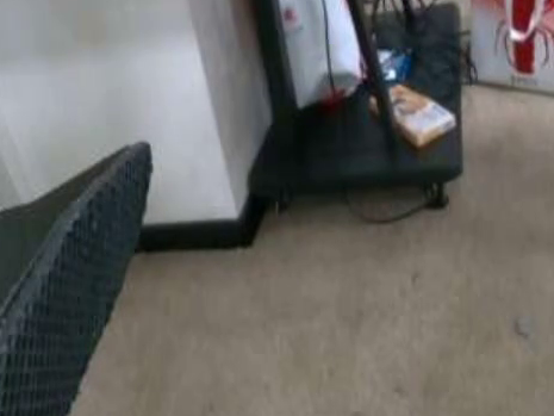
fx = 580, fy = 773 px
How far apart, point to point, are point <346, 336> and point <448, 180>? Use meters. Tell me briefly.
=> roughly 0.297 metres
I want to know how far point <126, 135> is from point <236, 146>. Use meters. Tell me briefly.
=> 0.196 metres or so.
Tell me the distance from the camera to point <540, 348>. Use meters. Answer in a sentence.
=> The depth is 0.780 metres.
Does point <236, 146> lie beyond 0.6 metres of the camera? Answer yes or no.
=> yes
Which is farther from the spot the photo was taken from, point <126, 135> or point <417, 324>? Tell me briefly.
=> Point <126, 135>, by depth.
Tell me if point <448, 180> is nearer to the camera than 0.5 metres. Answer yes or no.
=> no
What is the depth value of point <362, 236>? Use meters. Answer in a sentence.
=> It's 1.046 metres away.
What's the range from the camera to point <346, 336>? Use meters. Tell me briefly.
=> About 0.895 metres from the camera.
